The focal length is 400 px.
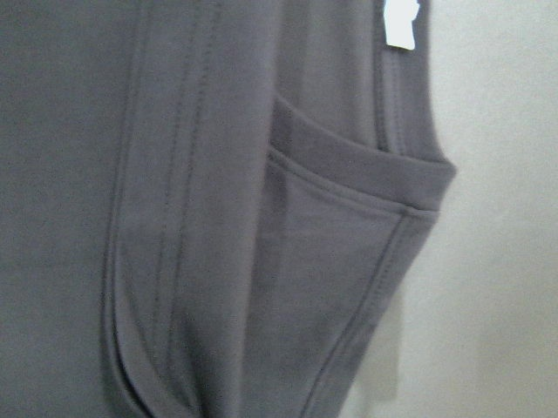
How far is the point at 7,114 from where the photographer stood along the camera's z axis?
0.411 feet

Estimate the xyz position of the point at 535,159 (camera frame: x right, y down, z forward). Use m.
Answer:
(0.108, -0.020, 0.170)

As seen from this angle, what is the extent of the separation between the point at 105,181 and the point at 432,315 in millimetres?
134

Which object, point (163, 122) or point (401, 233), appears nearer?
point (163, 122)

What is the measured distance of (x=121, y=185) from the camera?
5.28 inches

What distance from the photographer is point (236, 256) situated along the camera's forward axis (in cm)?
14.2

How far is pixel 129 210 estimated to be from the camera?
13.5 centimetres

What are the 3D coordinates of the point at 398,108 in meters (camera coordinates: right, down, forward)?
(0.045, -0.038, 0.154)

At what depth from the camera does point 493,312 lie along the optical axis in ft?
0.557

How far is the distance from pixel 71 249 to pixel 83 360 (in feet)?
0.123

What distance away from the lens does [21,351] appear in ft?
0.426

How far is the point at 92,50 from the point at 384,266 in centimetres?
12.8

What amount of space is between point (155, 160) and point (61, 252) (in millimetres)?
42

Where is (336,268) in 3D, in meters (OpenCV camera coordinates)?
(0.021, 0.023, 0.152)

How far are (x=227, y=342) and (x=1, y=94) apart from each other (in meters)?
0.109

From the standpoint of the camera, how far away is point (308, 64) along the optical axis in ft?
0.479

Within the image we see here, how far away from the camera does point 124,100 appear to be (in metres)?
0.133

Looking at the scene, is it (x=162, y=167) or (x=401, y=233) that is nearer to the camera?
(x=162, y=167)

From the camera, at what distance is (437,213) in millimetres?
160

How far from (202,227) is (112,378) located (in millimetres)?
59
